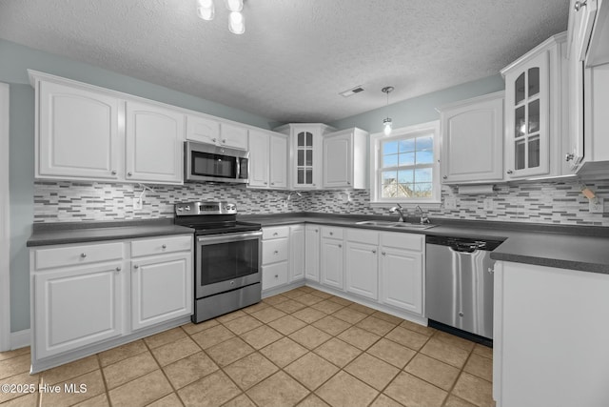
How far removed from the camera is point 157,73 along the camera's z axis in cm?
264

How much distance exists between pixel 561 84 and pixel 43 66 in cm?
401

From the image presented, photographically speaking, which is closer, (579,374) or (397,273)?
(579,374)

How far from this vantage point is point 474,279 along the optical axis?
2186 mm

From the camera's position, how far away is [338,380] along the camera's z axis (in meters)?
1.74

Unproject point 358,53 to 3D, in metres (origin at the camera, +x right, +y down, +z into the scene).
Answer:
(0.46, -1.28, 2.27)

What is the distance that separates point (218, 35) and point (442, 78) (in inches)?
86.1

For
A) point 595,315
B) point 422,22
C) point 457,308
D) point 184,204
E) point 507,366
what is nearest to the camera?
point 595,315

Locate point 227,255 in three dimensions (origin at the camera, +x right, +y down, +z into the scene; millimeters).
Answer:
(-791, 541, 2738)

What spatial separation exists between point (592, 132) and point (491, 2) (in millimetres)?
1043

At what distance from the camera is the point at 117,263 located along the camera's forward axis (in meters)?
2.08

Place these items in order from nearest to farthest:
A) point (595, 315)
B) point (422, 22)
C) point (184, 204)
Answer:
point (595, 315)
point (422, 22)
point (184, 204)

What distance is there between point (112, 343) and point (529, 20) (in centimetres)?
390

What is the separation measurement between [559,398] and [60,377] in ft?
9.30

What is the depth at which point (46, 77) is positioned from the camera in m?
2.00

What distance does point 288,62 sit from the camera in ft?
7.96

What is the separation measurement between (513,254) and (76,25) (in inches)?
124

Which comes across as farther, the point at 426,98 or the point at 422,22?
the point at 426,98

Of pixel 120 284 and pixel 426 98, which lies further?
pixel 426 98

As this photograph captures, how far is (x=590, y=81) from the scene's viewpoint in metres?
1.28

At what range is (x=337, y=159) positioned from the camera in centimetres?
371

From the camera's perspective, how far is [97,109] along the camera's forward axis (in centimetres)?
222

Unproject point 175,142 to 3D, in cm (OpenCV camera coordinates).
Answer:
(-131, -62, 270)
